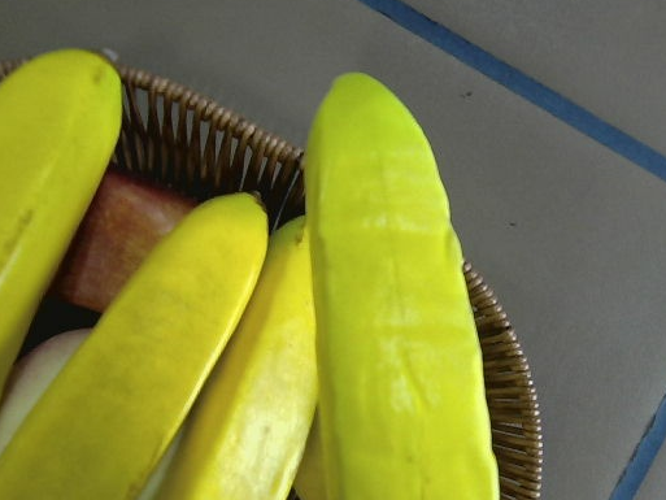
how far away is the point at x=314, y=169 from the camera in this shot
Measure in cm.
Around 13.7 cm.

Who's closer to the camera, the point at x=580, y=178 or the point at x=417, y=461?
The point at x=417, y=461.

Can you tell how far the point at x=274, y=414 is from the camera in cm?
Around 18.8 cm.

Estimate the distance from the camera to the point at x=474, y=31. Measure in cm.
Around 28.8 cm.

